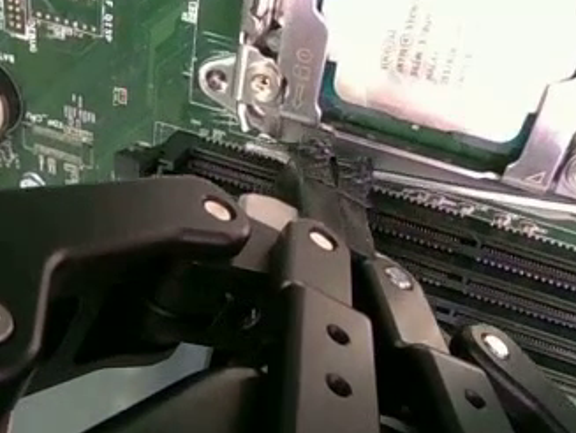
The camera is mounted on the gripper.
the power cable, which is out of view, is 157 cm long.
<question>Is pixel <0, 58> or the spot at <295, 30> the nearer one?</question>
<answer>The spot at <295, 30></answer>
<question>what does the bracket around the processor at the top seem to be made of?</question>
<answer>shiny metal</answer>
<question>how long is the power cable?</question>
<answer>157 cm</answer>
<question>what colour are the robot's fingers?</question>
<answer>the robot's fingers are black.</answer>
<question>Please compute the straight-line distance between pixel <71, 345> and the spot at <295, 30>.</question>
<answer>Roughly 7.9 centimeters</answer>
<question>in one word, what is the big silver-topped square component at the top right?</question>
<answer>processor</answer>
